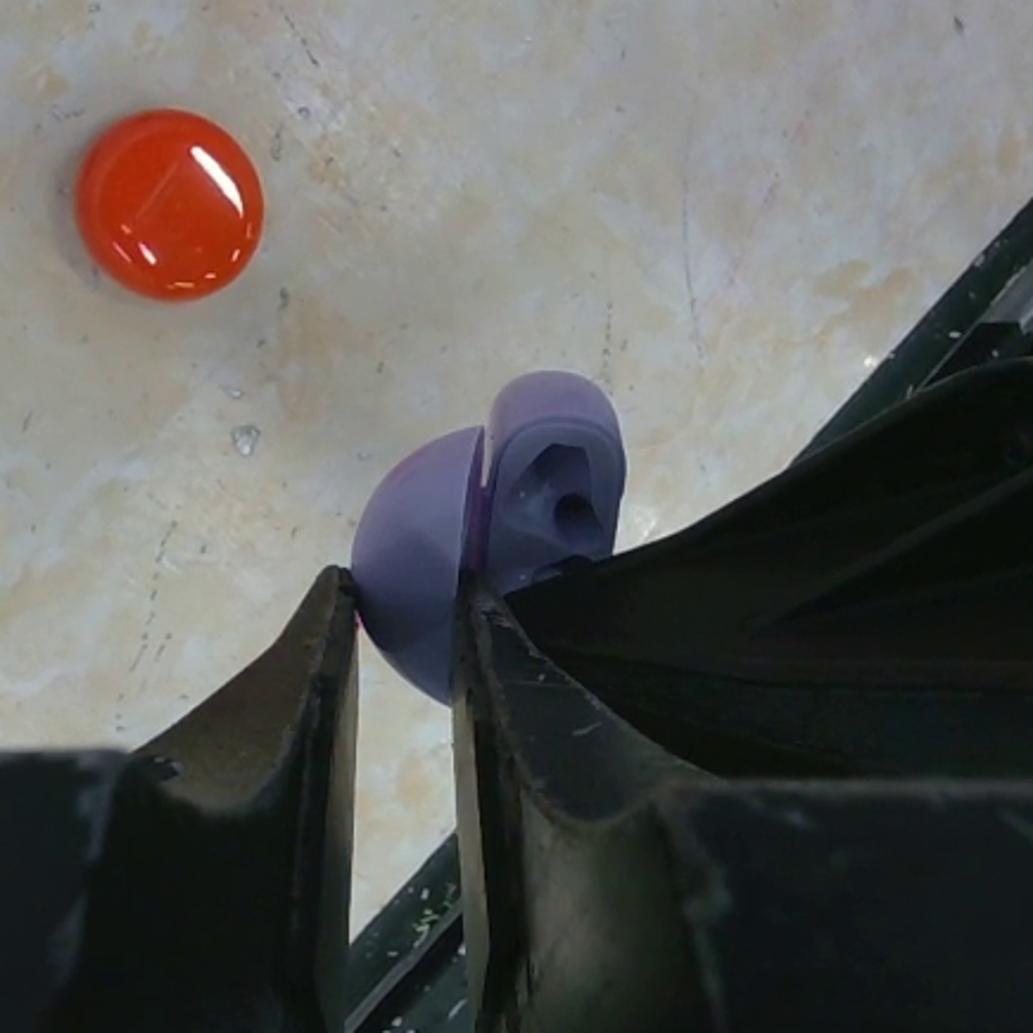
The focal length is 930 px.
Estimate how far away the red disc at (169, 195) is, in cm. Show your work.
True span ≈ 4.8 cm
Endpoints: (169, 110), (169, 300)
Span in the image = 300 - 110 = 190 px
Distance = focal length × true span / span in the image = 930 × 4.8 / 190 = 23.5 cm
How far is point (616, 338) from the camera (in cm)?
32.5
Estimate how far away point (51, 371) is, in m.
0.255
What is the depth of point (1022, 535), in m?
0.108
